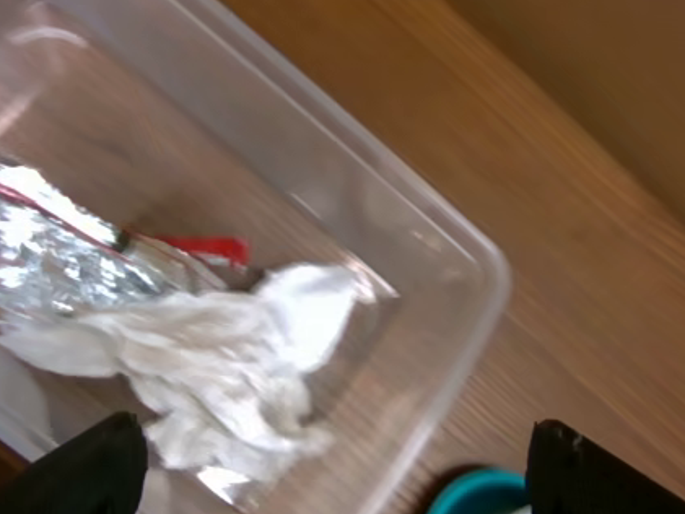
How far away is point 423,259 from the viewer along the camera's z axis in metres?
0.287

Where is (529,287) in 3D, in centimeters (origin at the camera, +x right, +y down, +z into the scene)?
(13.0, 2.1, 36.8)

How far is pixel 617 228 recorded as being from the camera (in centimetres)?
40.1

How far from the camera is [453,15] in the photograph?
1.305 feet

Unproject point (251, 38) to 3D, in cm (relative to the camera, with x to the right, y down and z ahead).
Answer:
(-4.2, -10.1, 24.3)

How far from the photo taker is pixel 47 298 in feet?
0.827

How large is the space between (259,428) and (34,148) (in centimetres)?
19.9

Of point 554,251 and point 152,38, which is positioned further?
point 554,251

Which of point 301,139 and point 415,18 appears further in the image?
point 415,18

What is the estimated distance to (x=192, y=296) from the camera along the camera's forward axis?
0.267 m

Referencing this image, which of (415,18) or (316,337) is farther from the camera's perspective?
(415,18)

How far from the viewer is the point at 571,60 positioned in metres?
0.386

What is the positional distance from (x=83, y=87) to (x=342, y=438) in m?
0.257

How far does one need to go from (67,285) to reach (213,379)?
85 millimetres

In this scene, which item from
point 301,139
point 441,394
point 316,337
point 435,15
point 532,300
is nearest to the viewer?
point 301,139

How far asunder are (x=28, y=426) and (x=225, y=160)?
0.588 feet

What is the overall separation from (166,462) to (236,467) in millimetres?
35

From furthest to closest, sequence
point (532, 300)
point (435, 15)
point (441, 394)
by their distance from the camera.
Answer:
1. point (435, 15)
2. point (532, 300)
3. point (441, 394)

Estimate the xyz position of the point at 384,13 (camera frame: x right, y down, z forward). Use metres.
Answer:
(0.031, -0.176, 0.380)

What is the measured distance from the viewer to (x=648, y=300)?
0.396 metres

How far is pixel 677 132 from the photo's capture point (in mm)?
379

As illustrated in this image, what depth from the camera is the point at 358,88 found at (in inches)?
14.24

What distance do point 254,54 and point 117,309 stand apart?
0.138 m
